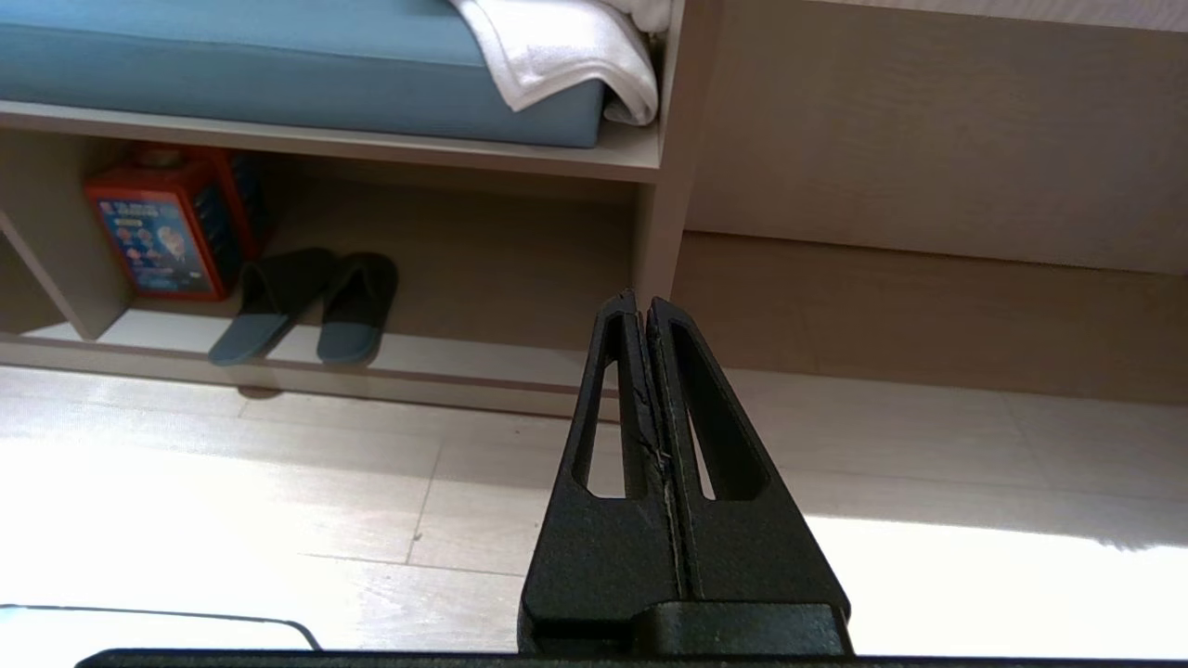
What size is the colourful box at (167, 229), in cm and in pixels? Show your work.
True size ~ 20.2 cm
Edge pixels: (145, 167), (193, 299)
Size in pixels = sqrt((193 - 145)**2 + (299 - 167)**2) = 140 px
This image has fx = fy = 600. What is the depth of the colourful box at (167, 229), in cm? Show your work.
Depth = focal length * true size / size in pixels = 600 * 20.2 / 140 = 86.6 cm
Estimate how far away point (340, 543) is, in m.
0.75
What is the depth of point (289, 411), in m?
0.89
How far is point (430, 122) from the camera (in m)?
0.63
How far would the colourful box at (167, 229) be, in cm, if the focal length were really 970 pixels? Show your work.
Depth = focal length * true size / size in pixels = 970 * 20.2 / 140 = 140.0 cm
